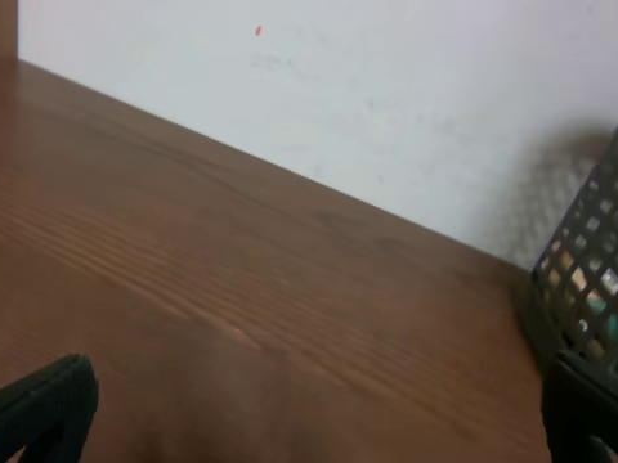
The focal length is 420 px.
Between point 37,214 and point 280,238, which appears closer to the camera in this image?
point 37,214

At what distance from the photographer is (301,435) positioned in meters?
0.275

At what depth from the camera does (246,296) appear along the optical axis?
36.7cm

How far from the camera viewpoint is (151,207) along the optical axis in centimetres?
42.9

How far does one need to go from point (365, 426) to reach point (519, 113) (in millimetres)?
441

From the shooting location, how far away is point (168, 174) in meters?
0.497

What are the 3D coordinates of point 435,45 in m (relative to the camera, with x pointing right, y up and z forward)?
(0.157, 0.231, 0.523)

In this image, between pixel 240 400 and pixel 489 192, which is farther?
pixel 489 192

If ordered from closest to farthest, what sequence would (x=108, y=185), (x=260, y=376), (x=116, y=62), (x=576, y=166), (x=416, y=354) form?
(x=260, y=376) < (x=416, y=354) < (x=108, y=185) < (x=576, y=166) < (x=116, y=62)

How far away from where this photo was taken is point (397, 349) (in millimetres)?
381

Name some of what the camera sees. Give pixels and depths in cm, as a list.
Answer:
- white wall (330, 90): 57.1 cm

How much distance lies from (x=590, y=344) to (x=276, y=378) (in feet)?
0.928

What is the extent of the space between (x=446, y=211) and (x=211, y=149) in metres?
0.353

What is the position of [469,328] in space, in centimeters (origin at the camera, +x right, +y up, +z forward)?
(16.9, -10.3, 44.8)

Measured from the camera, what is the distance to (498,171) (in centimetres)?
57.9

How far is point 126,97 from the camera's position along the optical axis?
629 mm

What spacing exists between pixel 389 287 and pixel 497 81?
0.975ft

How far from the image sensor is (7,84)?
21.56 inches
